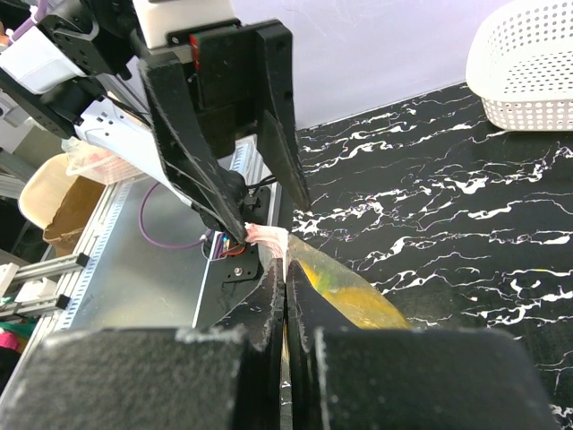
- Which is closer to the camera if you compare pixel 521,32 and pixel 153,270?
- Pixel 521,32
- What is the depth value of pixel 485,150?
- ~21.0 inches
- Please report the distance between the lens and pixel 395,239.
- ~20.3 inches
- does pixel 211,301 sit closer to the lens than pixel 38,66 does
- No
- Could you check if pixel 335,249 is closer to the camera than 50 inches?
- Yes
